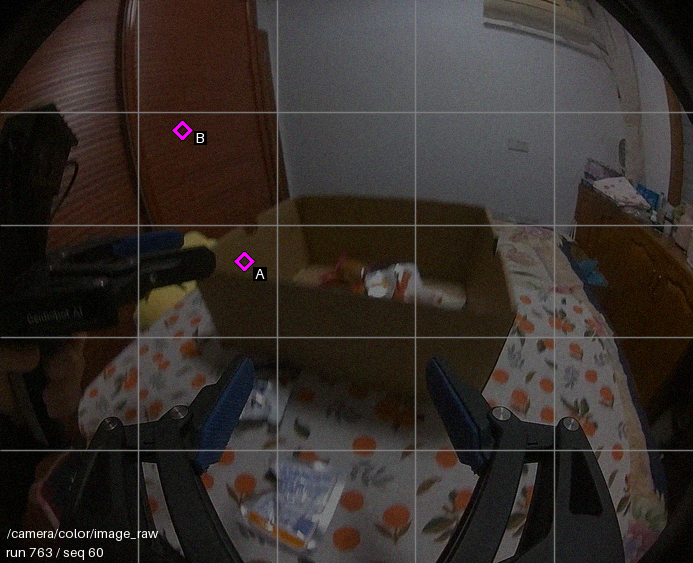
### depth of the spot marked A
roughly 337 mm

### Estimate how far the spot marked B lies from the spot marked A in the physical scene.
roughly 786 mm

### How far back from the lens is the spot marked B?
roughly 716 mm

